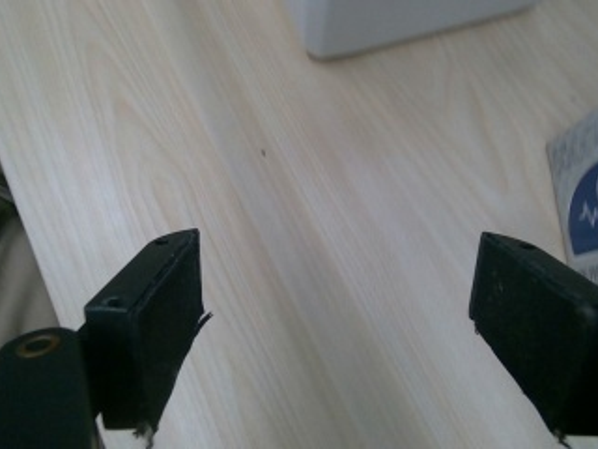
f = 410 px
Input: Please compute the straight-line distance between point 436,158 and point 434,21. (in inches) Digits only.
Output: 3.0
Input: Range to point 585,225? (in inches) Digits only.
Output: 8.0
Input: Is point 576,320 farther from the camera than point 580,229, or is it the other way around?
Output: point 580,229
